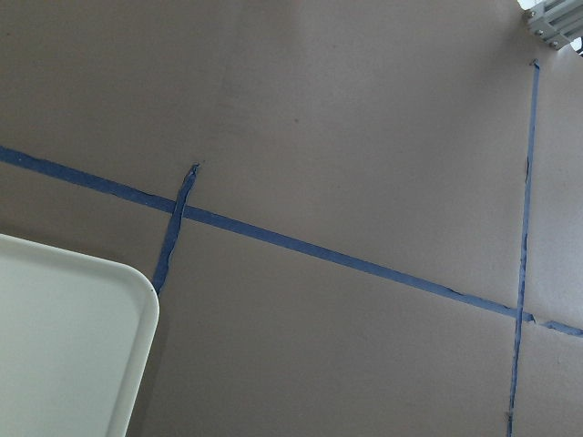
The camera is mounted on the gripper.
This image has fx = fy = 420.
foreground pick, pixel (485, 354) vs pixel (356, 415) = Pixel (356, 415)
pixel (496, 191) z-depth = 49 cm
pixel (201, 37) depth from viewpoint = 35 cm
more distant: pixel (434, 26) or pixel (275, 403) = Pixel (434, 26)
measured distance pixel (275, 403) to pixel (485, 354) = 25 cm
